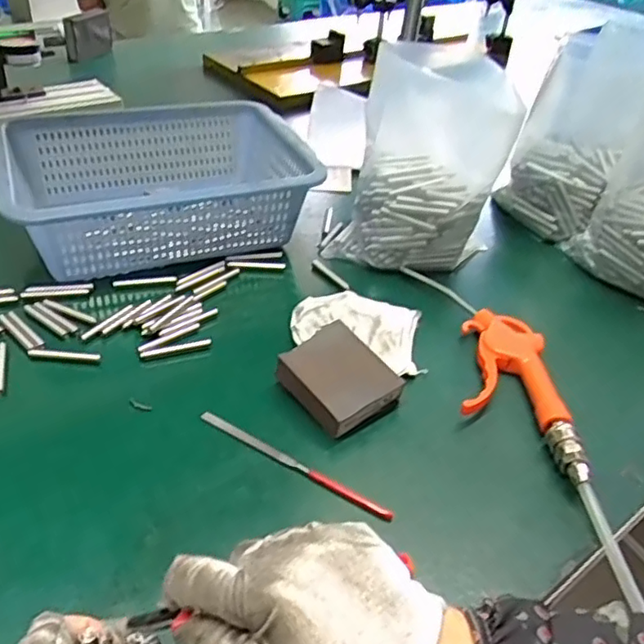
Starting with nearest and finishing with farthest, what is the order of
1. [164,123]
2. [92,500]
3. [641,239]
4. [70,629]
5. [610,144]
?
[70,629]
[92,500]
[641,239]
[610,144]
[164,123]

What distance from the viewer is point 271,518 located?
0.412 metres

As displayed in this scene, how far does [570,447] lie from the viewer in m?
0.452

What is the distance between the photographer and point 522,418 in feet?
1.654

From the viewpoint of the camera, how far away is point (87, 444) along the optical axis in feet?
1.462

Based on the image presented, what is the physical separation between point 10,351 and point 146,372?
0.379ft

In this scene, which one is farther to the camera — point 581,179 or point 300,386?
point 581,179

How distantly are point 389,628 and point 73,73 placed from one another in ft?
3.899

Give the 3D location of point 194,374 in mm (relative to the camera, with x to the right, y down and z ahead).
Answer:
(-104, 43, 513)

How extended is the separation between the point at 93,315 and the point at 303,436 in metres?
0.229

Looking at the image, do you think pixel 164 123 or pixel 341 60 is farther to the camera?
pixel 341 60

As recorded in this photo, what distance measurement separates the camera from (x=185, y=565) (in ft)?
0.959

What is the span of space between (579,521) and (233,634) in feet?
0.856

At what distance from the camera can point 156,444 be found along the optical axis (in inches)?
17.77

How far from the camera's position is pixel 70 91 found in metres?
0.941

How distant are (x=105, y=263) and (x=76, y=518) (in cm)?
29.3

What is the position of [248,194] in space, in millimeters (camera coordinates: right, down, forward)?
(-71, -125, 614)

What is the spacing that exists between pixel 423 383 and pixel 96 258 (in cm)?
34.0

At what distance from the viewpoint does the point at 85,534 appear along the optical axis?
391 millimetres

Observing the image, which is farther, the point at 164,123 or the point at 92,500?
the point at 164,123

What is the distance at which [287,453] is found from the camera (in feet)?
1.474

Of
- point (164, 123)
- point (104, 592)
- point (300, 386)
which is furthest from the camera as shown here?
point (164, 123)

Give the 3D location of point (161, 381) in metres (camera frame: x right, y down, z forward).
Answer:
(-0.128, 0.047, 0.502)
